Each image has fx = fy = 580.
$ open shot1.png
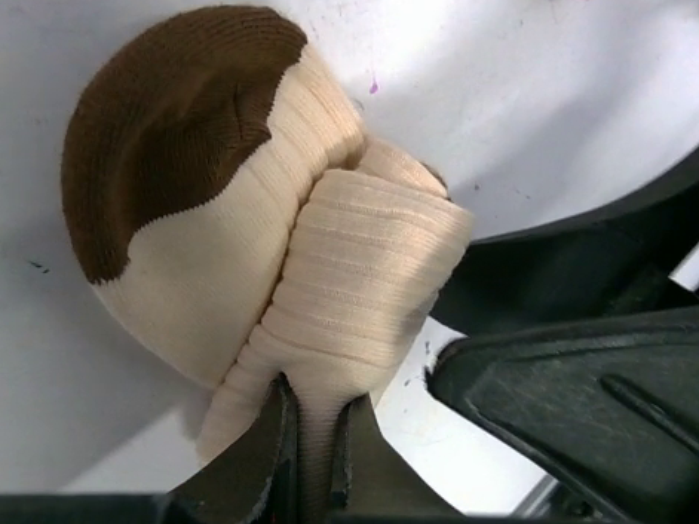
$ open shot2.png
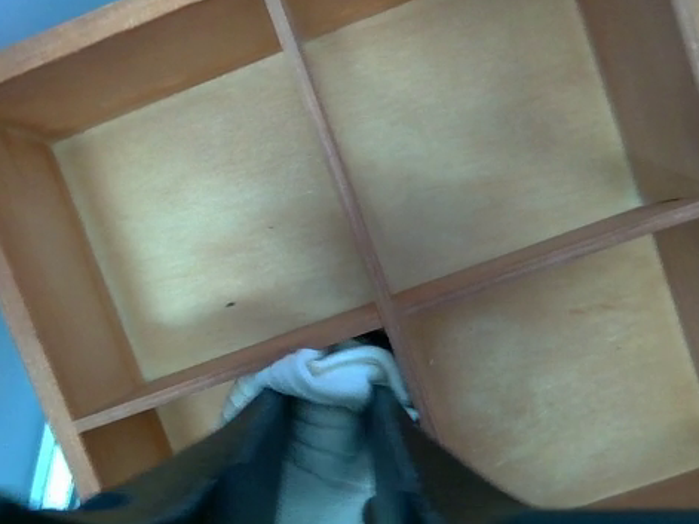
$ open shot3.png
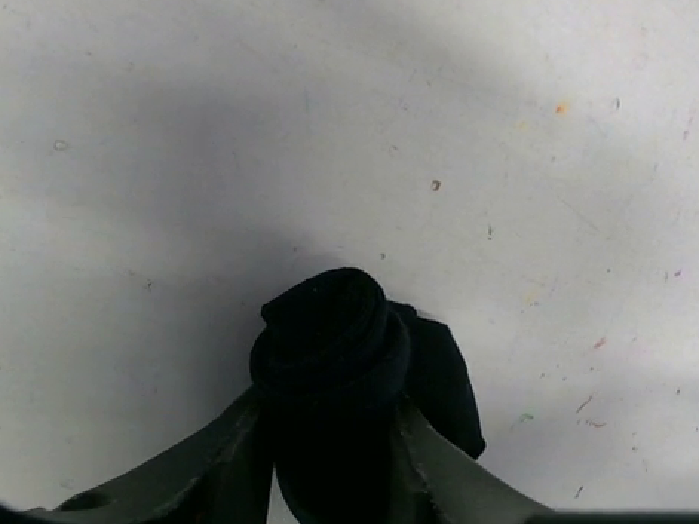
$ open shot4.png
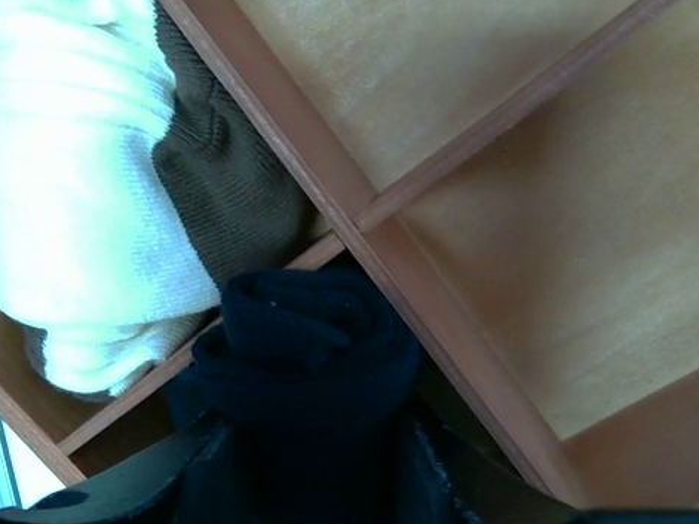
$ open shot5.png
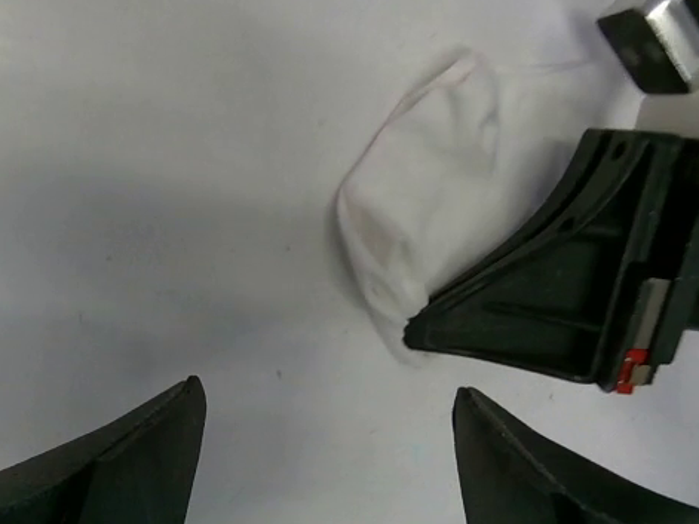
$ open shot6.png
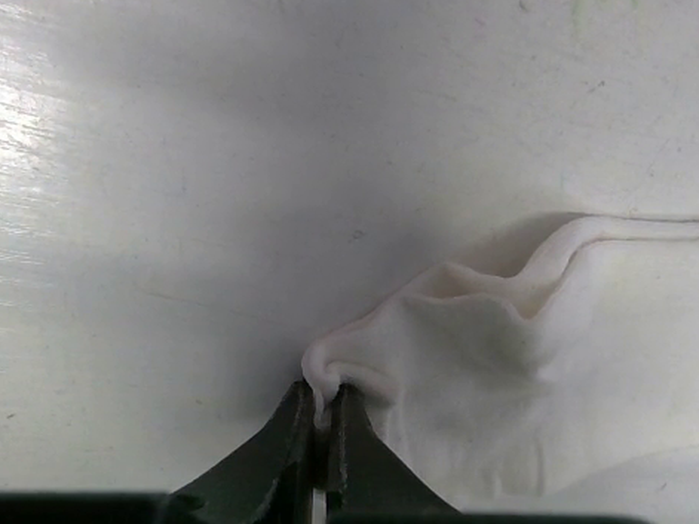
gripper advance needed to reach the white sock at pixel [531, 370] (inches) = 0.6
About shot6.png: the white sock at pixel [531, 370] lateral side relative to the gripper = right
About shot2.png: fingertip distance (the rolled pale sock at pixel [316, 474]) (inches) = 0.8
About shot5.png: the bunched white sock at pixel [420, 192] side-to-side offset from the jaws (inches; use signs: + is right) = +1.3
